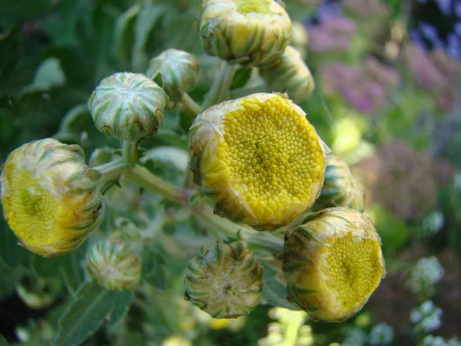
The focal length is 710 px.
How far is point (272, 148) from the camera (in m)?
0.067
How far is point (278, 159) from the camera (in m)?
0.067
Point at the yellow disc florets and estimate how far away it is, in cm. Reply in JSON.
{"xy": [257, 158], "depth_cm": 6.7}
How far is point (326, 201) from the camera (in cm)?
7.9
